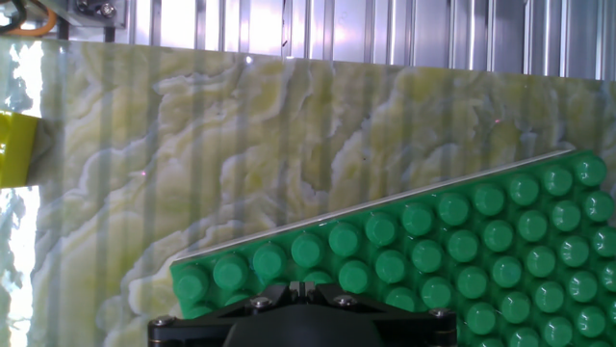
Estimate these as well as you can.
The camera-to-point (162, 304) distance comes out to 39.8 cm.
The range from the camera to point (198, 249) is 40.1 cm.
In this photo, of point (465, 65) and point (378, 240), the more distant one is point (465, 65).
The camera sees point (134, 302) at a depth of 39.5 cm.
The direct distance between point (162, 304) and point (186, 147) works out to 14.4 cm.
